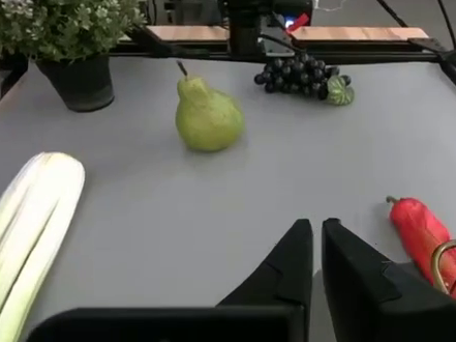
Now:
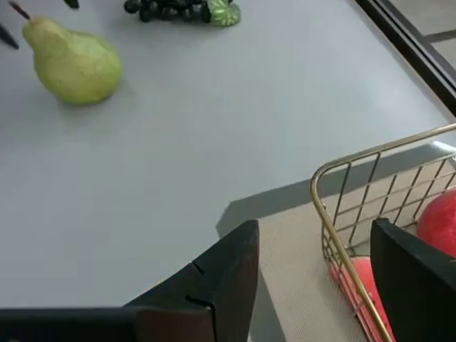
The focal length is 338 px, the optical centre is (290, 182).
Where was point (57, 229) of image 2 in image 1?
[154, 256]
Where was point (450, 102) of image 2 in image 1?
out of view
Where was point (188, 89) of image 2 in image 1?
[297, 154]
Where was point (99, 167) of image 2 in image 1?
[204, 208]
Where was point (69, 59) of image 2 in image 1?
[206, 111]
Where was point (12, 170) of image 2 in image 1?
[133, 195]
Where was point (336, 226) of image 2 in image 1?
hidden
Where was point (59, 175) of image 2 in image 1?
[169, 208]
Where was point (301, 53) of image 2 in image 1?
[409, 138]
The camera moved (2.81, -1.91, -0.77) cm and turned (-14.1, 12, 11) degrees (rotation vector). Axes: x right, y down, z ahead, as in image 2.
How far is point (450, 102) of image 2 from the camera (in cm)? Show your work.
In image 1: out of view, so can't triangulate
Depth ≈ 43.2 cm
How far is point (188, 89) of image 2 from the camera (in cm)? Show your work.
In image 1: (297, 154)
Lens distortion: small
Corrected for the turn = (297, 154) rotated by (14.1, -12, -11) degrees = (210, 72)
Disparity in x = 210 - 188 = 22 px
Pixels from centre = 210 - 290 = -80 px
Depth = (focal length * move right - pixels from centre * move ahead) / disparity = (338 * 2.81 - (-80) * (-0.77)) / 22 = (949.78 - 61.6) / 22 = 888.18 / 22 = 40.4 cm
